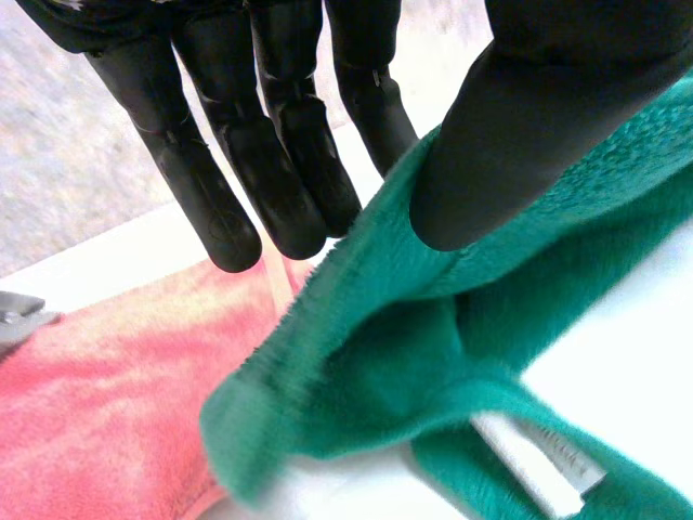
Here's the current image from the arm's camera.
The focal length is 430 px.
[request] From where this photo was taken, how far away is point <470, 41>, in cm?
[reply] Its depth is about 84.6 cm.
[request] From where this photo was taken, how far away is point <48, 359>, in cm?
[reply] Its depth is about 27.8 cm.
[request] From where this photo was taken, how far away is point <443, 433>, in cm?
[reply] Its depth is about 20.8 cm.
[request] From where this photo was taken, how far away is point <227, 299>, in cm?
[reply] Its depth is about 31.3 cm.
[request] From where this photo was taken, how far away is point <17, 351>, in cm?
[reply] Its depth is about 28.2 cm.
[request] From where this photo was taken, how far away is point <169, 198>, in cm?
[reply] Its depth is about 63.4 cm.
